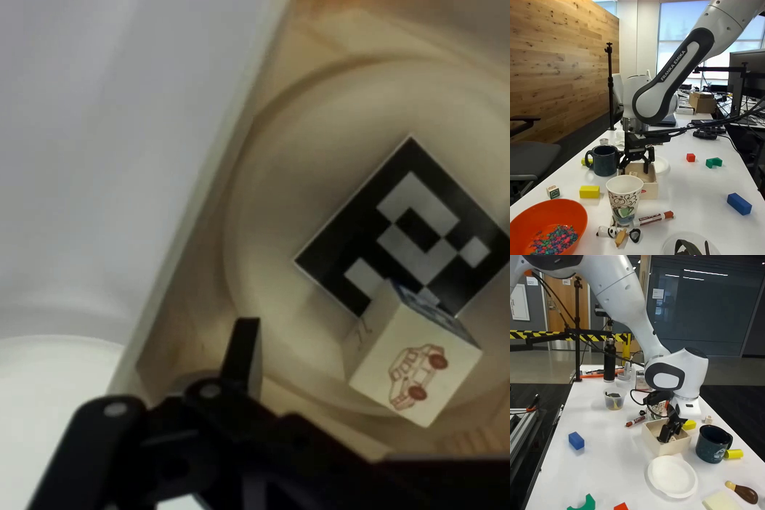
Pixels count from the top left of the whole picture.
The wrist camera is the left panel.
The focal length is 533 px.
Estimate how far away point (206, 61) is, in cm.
16.0
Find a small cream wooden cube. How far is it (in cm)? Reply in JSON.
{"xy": [410, 369], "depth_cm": 15.9}
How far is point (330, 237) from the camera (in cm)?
17.3
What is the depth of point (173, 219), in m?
0.172
